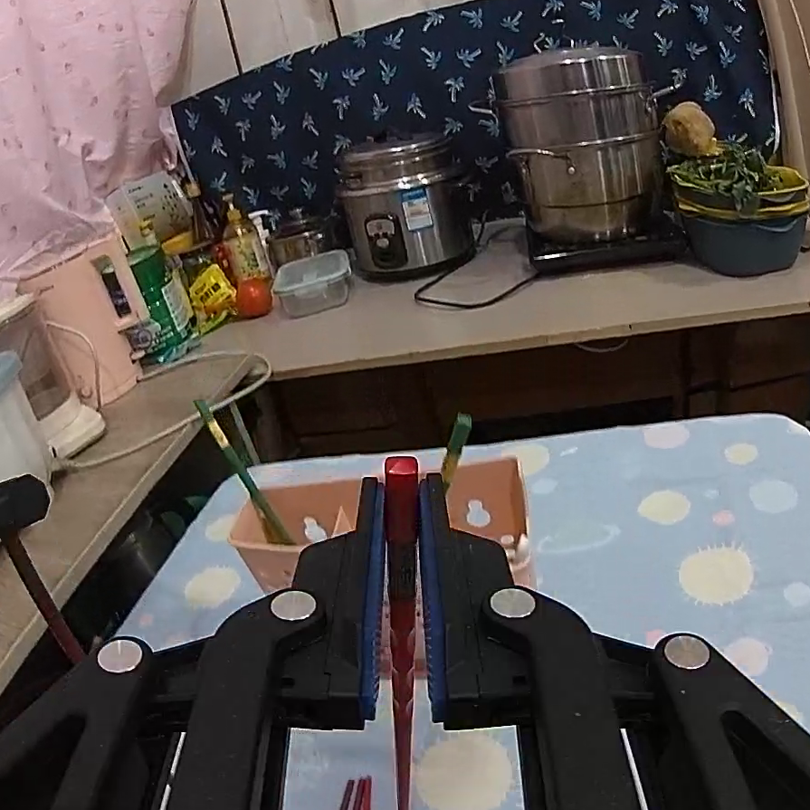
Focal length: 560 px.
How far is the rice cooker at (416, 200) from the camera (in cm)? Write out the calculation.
Actual size: about 23.6 cm
Opposite edges: (345, 214), (465, 192)
Size in pixels = sqrt((465 - 345)^2 + (214 - 192)^2) = 122 px
Distance = focal length * actual size / size in pixels = 560 * 23.6 / 122 = 108.3 cm
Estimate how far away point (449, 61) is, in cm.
111.6
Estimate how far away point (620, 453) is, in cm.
53.1
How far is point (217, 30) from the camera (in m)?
1.25
